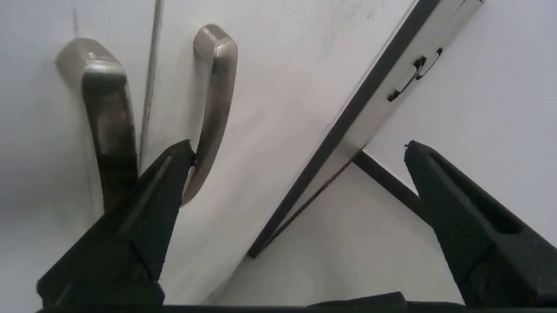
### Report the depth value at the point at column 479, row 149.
89.7 cm.

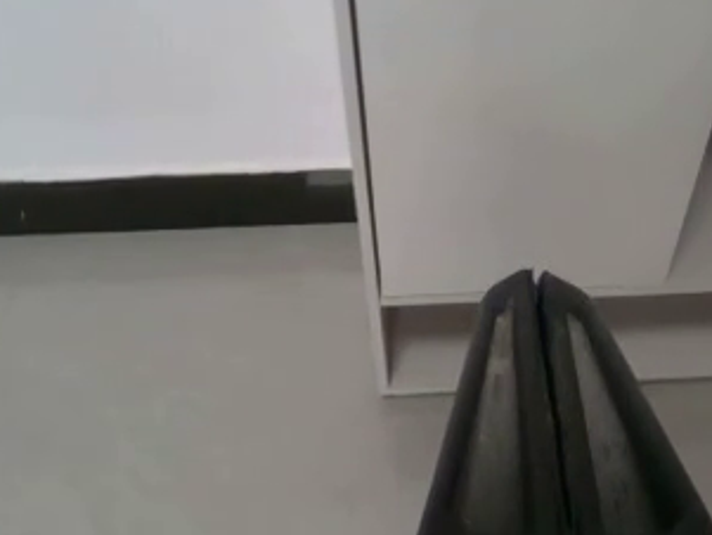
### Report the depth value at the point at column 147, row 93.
70.1 cm.

